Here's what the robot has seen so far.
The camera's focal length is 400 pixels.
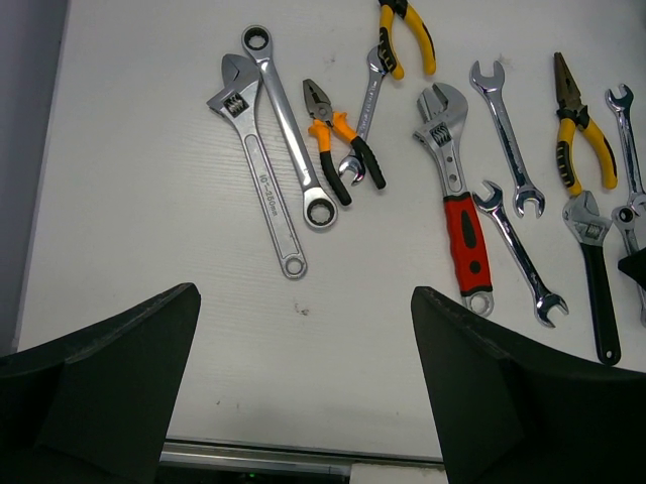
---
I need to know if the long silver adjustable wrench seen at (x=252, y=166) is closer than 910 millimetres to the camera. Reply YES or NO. YES.
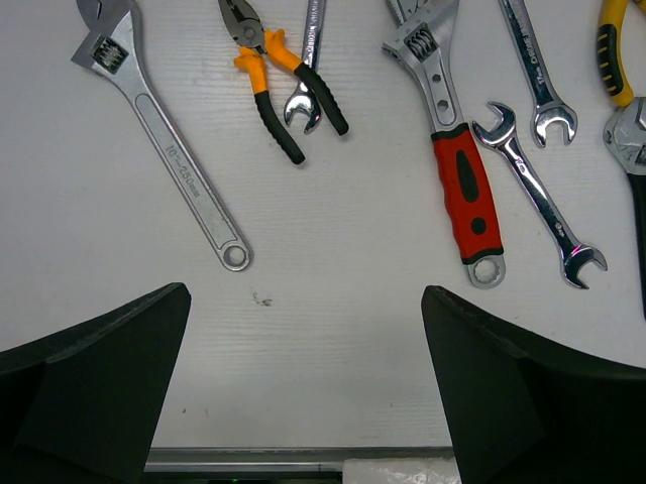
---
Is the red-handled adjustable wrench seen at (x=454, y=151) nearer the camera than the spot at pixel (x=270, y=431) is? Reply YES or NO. YES.
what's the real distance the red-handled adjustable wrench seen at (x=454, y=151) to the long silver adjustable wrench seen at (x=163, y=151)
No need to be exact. I get 226 millimetres.
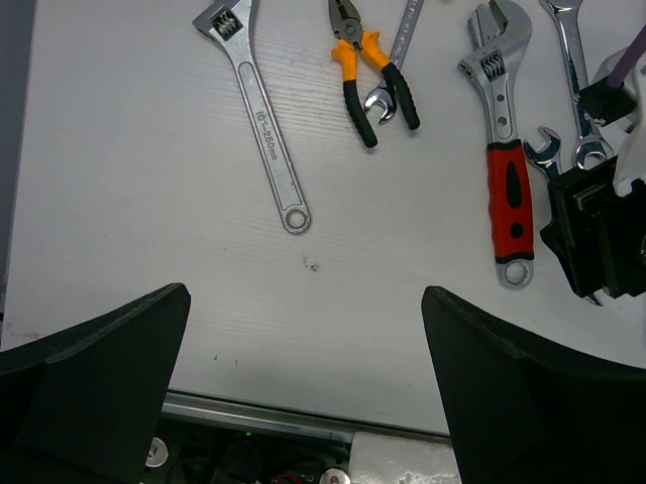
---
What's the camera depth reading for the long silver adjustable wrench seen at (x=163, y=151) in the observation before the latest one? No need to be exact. Roughly 309 millimetres.
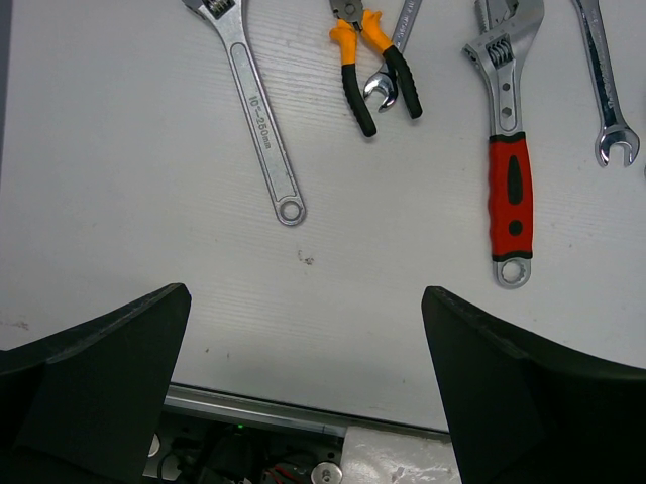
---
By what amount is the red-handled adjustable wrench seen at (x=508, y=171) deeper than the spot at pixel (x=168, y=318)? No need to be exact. It's 197 millimetres farther away.
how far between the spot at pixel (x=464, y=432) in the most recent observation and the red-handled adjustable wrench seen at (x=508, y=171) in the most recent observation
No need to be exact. Close to 275 millimetres.
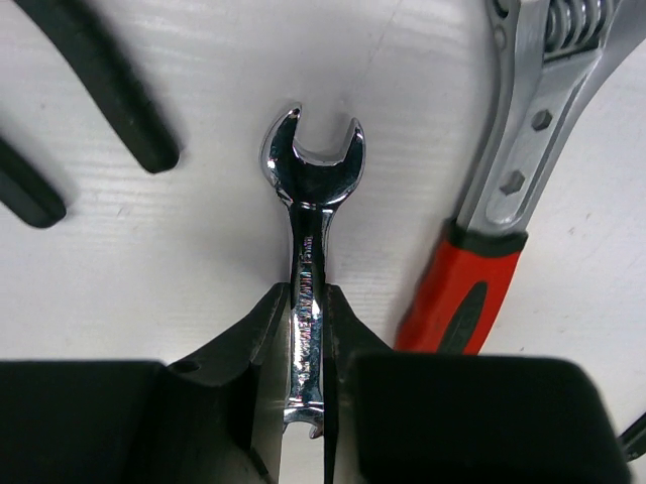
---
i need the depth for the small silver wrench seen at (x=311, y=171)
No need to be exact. Approximately 119 millimetres.
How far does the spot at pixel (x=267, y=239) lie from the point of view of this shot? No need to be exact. I'd estimate 138 millimetres.
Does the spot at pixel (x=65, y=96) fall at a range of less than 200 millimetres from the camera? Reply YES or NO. YES.
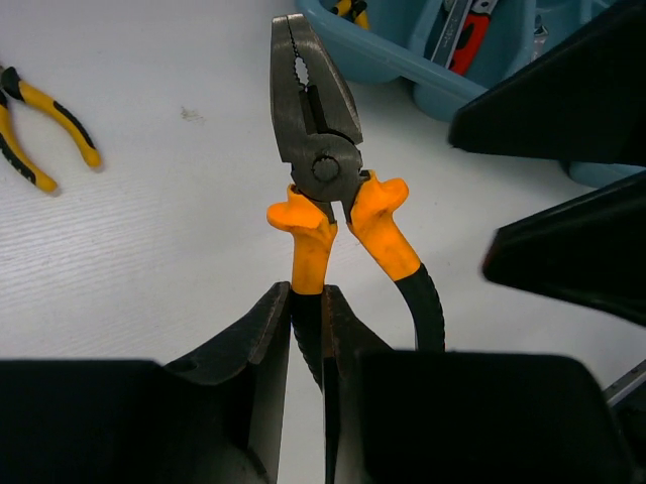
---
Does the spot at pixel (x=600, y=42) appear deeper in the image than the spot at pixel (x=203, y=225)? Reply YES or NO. NO.
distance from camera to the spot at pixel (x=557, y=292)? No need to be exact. Roughly 87 millimetres from the viewpoint.
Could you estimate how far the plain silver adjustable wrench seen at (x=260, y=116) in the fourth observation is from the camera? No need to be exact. The plain silver adjustable wrench seen at (x=260, y=116) in the fourth observation sits about 331 millimetres away.
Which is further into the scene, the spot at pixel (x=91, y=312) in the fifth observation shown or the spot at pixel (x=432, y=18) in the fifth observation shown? the spot at pixel (x=91, y=312) in the fifth observation shown
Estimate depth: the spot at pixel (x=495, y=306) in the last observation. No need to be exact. Roughly 444 millimetres.
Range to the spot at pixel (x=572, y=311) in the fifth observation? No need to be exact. Approximately 180 millimetres.
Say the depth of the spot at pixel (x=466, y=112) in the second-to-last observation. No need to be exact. It's about 122 millimetres away.
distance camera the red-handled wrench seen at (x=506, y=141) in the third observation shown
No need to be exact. Estimated at 342 millimetres.
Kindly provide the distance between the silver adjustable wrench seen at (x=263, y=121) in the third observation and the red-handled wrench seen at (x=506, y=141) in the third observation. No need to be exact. They're about 213 millimetres apart.
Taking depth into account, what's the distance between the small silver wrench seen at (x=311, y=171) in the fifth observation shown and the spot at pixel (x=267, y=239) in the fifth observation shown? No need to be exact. roughly 31 millimetres
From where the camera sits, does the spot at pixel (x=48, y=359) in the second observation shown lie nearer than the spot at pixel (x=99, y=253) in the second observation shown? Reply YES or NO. YES.
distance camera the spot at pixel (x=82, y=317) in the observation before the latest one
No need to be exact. Depth: 146 millimetres.
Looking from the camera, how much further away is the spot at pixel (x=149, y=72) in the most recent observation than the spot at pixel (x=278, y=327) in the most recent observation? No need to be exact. That's about 243 millimetres.
